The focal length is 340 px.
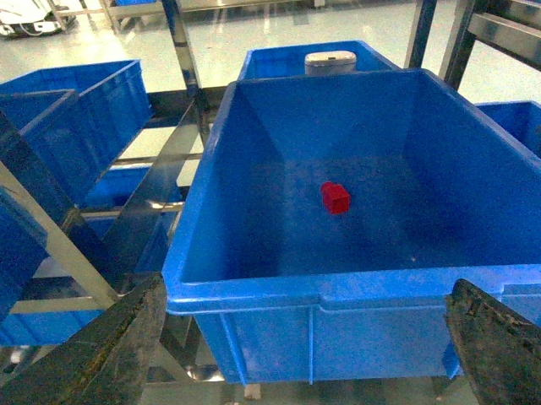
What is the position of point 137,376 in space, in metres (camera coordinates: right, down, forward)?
(-0.034, 0.041, 0.081)

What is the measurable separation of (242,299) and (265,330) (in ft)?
0.191

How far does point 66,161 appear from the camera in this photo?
1.947 ft

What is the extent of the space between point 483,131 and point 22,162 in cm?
50.8

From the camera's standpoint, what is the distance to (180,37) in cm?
89.4

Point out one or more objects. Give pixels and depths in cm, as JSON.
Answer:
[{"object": "small red block", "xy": [335, 197], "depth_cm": 54.8}]

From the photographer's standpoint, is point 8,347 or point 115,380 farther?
point 8,347

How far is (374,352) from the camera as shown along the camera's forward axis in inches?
11.73

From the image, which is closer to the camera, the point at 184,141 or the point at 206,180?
the point at 206,180

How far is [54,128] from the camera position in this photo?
1.837ft

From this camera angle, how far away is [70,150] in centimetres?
60.9

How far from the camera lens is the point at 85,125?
0.674 m

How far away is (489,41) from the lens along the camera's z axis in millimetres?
751

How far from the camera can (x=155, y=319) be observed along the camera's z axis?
0.087 meters

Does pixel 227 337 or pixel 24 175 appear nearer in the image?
pixel 227 337

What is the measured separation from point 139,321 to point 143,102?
1.031m

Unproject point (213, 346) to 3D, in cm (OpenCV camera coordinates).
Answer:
(-5.8, 12.3, 29.9)
